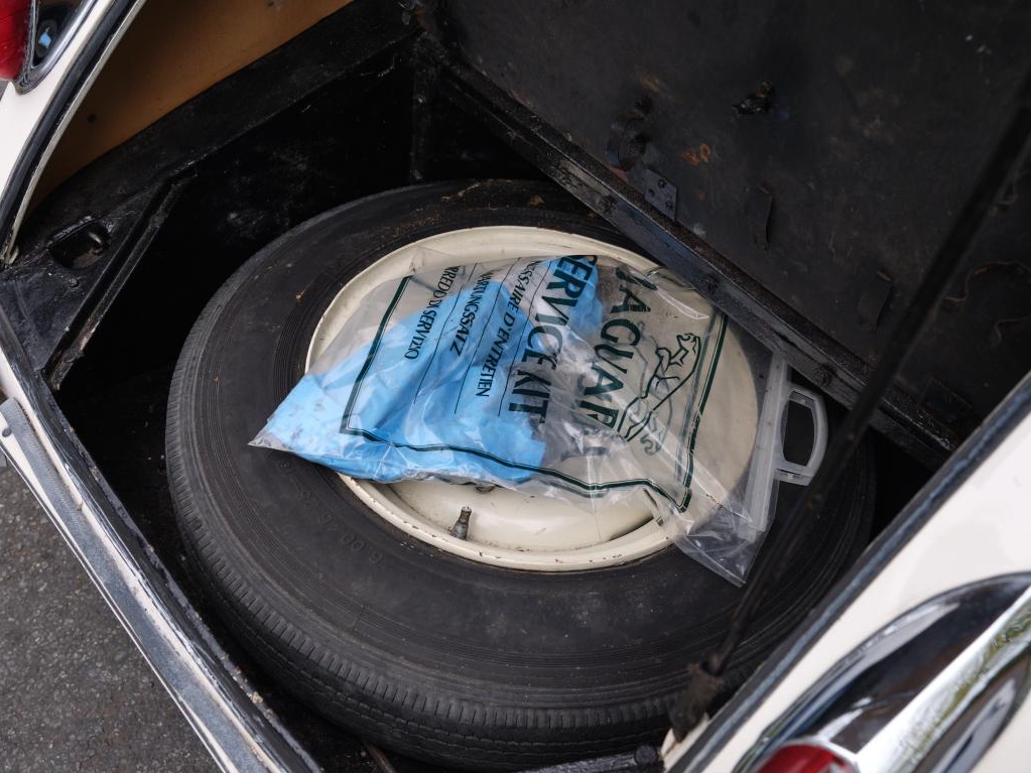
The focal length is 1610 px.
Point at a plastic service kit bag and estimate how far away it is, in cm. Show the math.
Pixel: (557, 395)
Edge pixels: (313, 360), (820, 437)
Size in the image = sqrt((820 - 313)^2 + (437 - 360)^2) = 513 px
Physical size ≈ 47.5 cm
Depth = focal length * physical size / size in the image = 1610 * 47.5 / 513 = 149.1 cm
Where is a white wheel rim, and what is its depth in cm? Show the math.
Pixel: (507, 509)
Edge pixels: (399, 249), (608, 562)
Size in the image = sqrt((608 - 399)^2 + (562 - 249)^2) = 376 px
Physical size ≈ 34.5 cm
Depth = focal length * physical size / size in the image = 1610 * 34.5 / 376 = 147.7 cm
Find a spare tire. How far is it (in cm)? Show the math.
Pixel: (419, 594)
Edge pixels: (182, 351), (662, 713)
Size in the image = sqrt((662 - 182)^2 + (713 - 351)^2) = 601 px
Physical size ≈ 50.9 cm
Depth = focal length * physical size / size in the image = 1610 * 50.9 / 601 = 136.4 cm
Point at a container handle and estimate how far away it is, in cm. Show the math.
Pixel: (817, 440)
Edge pixels: (796, 483), (809, 390)
Size in the image = sqrt((809 - 796)^2 + (483 - 390)^2) = 94 px
Physical size ≈ 8.8 cm
Depth = focal length * physical size / size in the image = 1610 * 8.8 / 94 = 150.7 cm
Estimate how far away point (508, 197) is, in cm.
166.8
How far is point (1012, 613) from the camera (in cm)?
100.4
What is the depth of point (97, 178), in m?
1.56
